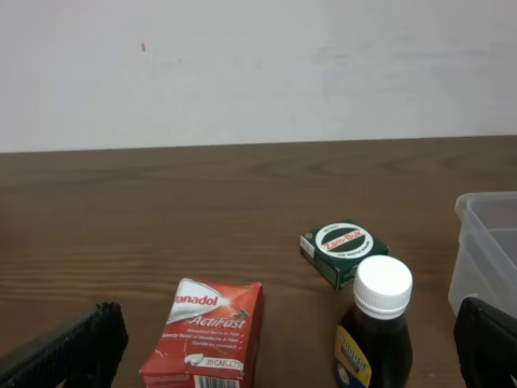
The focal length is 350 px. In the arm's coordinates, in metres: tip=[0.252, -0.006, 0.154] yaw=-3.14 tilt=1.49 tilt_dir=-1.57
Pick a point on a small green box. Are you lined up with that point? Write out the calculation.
Small green box: at (339, 244)
Going straight down, the gripper lands: below the picture
Gap right in the picture ≈ 0.055 m
Gap up in the picture ≈ 0.206 m
Picture right, in the arm's axes = (cos(yaw), sin(yaw)) = (cos(-3.14), sin(-3.14)) = (-1.000, -0.002)
Picture up, in the arm's axes = (-sin(yaw), cos(yaw)) = (0.002, -1.000)
Move = gap right × picture right + gap up × picture up = 0.055 × (-1.000, -0.002) + 0.206 × (0.002, -1.000) = (-0.055, -0.206) m
New position = tip + move = (0.252, -0.006) + (-0.055, -0.206) = (0.197, -0.212) m
Length of the move = √((-0.055)² + (-0.206)²) = 0.213 m
Lined up (within 0.02 m)? 0.213 ≥ 0.02, so no
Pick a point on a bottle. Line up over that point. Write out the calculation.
Bottle: at (373, 351)
Going straight down, the gripper lands: below the picture
Gap right in the picture ≈ 0.051 m
Gap up in the picture ≈ 0.060 m
Picture right, in the arm's axes = (cos(yaw), sin(yaw)) = (cos(-3.14), sin(-3.14)) = (-1.000, -0.002)
Picture up, in the arm's axes = (-sin(yaw), cos(yaw)) = (0.002, -1.000)
Move = gap right × picture right + gap up × picture up = 0.051 × (-1.000, -0.002) + 0.060 × (0.002, -1.000) = (-0.051, -0.060) m
New position = tip + move = (0.252, -0.006) + (-0.051, -0.060) = (0.201, -0.066) m
Length of the move = √((-0.051)² + (-0.060)²) = 0.079 m
Lined up before the move (within 0.02 m)? 0.079 ≥ 0.02, so no
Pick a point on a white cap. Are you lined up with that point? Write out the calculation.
White cap: at (382, 285)
Going straight down, the gripper lands: below the picture
Gap right in the picture ≈ 0.052 m
Gap up in the picture ≈ 0.067 m
Picture right, in the arm's axes = (cos(yaw), sin(yaw)) = (cos(-3.14), sin(-3.14)) = (-1.000, -0.002)
Picture up, in the arm's axes = (-sin(yaw), cos(yaw)) = (0.002, -1.000)
Move = gap right × picture right + gap up × picture up = 0.052 × (-1.000, -0.002) + 0.067 × (0.002, -1.000) = (-0.052, -0.067) m
New position = tip + move = (0.252, -0.006) + (-0.052, -0.067) = (0.200, -0.073) m
Length of the move = √((-0.052)² + (-0.067)²) = 0.085 m
Lined up (within 0.02 m)? 0.085 ≥ 0.02, so no
